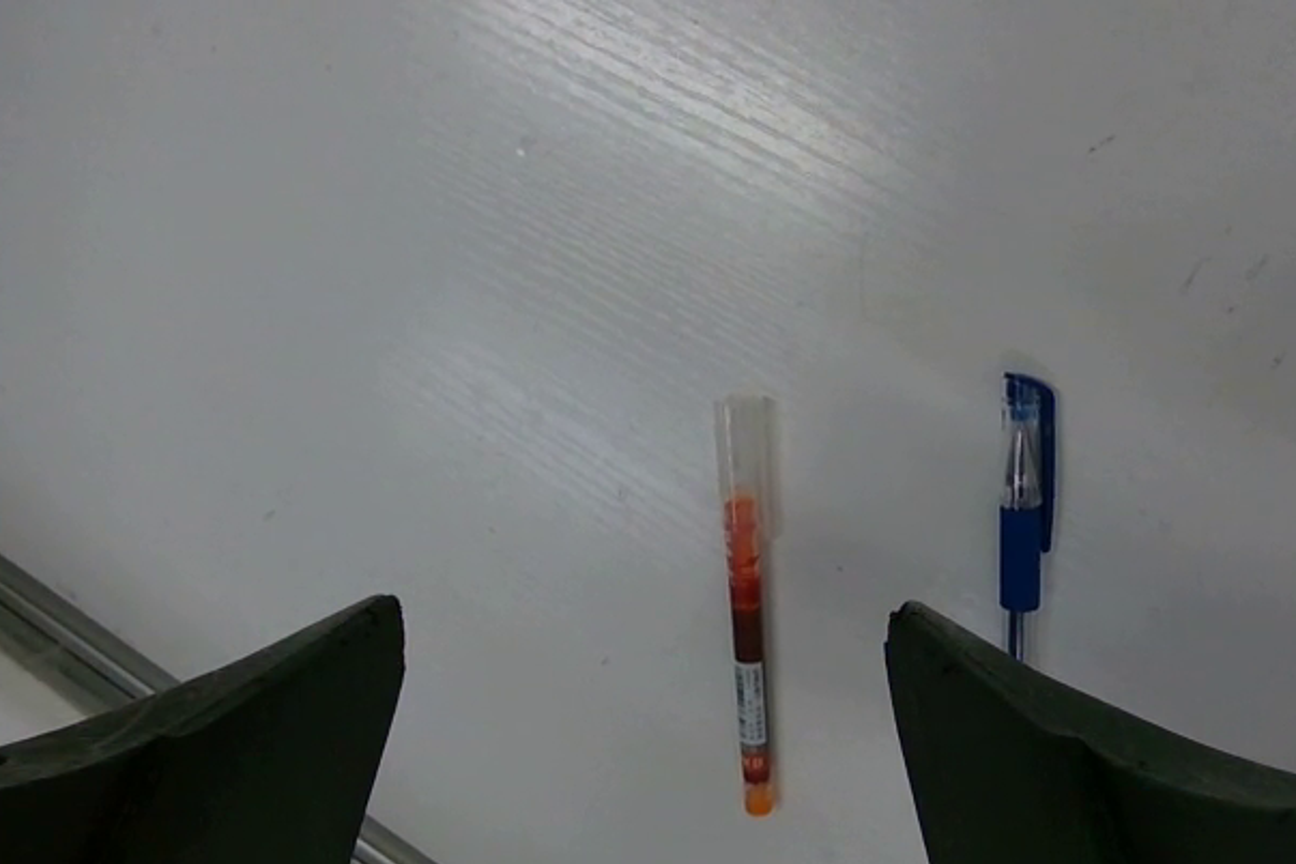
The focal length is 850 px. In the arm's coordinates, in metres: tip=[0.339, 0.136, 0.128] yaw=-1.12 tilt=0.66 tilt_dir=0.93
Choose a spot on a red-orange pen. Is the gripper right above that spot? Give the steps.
Red-orange pen: at (742, 637)
Where the gripper would land: (783, 471)
Gap right in the image ≈ -0.009 m
Gap up in the image ≈ -0.053 m
Image right, in the arm's axes = (cos(yaw), sin(yaw)) = (cos(-1.12), sin(-1.12)) = (0.436, -0.900)
Image up, in the arm's axes = (-sin(yaw), cos(yaw)) = (0.900, 0.436)
Move = gap right × image right + gap up × image up = -0.009 × (0.436, -0.900) + (-0.053) × (0.900, 0.436) = (-0.052, -0.015) m
Target = tip + move = (0.339, 0.136) + (-0.052, -0.015) = (0.287, 0.121) m
Length of the move = √((-0.052)² + (-0.015)²) = 0.054 m
Lined up (within 0.02 m)? 0.054 ≥ 0.02, so no
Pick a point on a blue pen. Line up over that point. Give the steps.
Blue pen: at (1024, 516)
Where the gripper would land: (783, 471)
Gap right in the image ≈ 0.067 m
Gap up in the image ≈ -0.006 m
Image right, in the arm's axes = (cos(yaw), sin(yaw)) = (cos(-1.12), sin(-1.12)) = (0.436, -0.900)
Image up, in the arm's axes = (-sin(yaw), cos(yaw)) = (0.900, 0.436)
Move = gap right × image right + gap up × image up = 0.067 × (0.436, -0.900) + (-0.006) × (0.900, 0.436) = (0.024, -0.063) m
Target = tip + move = (0.339, 0.136) + (0.024, -0.063) = (0.363, 0.073) m
Length of the move = √(0.024² + (-0.063)²) = 0.067 m
Lined up before the move (within 0.02 m)? 0.067 ≥ 0.02, so no
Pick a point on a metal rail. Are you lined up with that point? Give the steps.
Metal rail: at (106, 658)
Where the gripper would land: (783, 471)
Gap right in the image ≈ -0.316 m
Gap up in the image ≈ -0.119 m
Image right, in the arm's axes = (cos(yaw), sin(yaw)) = (cos(-1.12), sin(-1.12)) = (0.436, -0.900)
Image up, in the arm's axes = (-sin(yaw), cos(yaw)) = (0.900, 0.436)
Move = gap right × image right + gap up × image up = -0.316 × (0.436, -0.900) + (-0.119) × (0.900, 0.436) = (-0.245, 0.233) m
Target = tip + move = (0.339, 0.136) + (-0.245, 0.233) = (0.094, 0.369) m
Length of the move = √((-0.245)² + 0.233²) = 0.338 m
Lined up (within 0.02 m)? 0.338 ≥ 0.02, so no
